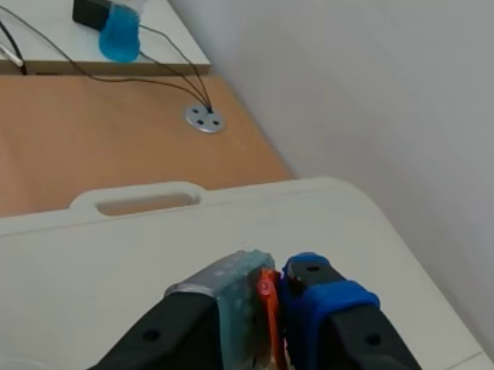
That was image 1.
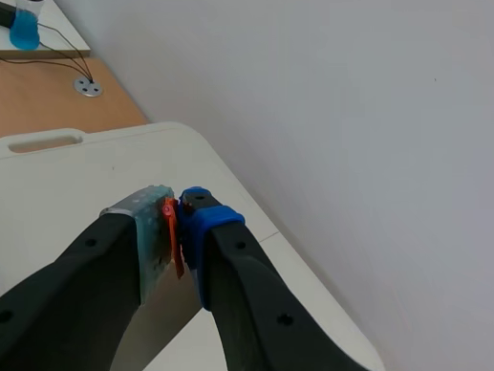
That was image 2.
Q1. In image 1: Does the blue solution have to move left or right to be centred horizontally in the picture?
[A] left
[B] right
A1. [B] right

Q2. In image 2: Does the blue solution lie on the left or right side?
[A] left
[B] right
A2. [A] left

